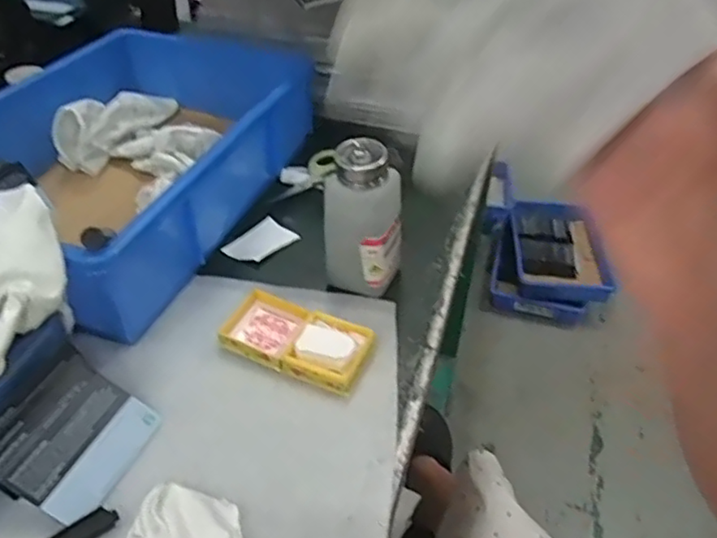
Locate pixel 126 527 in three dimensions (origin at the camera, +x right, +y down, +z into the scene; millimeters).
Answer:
(-136, 151, 360)

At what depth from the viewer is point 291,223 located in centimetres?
58.8

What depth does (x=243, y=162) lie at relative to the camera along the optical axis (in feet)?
1.954

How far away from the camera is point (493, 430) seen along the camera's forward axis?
4.523 feet

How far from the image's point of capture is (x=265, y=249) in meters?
0.554

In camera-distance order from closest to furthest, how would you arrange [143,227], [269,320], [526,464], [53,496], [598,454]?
[53,496], [143,227], [269,320], [598,454], [526,464]

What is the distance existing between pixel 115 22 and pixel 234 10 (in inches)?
9.34

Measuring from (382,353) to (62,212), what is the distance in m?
0.359

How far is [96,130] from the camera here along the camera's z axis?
2.059 ft

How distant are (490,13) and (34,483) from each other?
355mm

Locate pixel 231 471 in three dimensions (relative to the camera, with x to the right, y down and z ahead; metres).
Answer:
(-0.081, 0.129, 0.391)

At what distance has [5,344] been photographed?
0.373 meters

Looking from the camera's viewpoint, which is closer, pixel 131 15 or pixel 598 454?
pixel 131 15

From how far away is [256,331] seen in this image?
1.550 feet

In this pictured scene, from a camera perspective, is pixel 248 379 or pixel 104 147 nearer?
pixel 248 379

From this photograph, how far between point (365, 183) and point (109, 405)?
23.4cm

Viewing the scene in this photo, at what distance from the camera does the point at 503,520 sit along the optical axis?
0.582m

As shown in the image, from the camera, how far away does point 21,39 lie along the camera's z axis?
27.09 inches

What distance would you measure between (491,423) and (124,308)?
3.627 ft

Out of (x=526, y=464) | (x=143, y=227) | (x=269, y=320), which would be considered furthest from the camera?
(x=526, y=464)

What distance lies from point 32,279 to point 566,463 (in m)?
1.268

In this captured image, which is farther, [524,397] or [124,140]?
[524,397]

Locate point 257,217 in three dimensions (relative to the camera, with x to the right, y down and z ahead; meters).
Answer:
(-0.097, -0.050, 0.590)
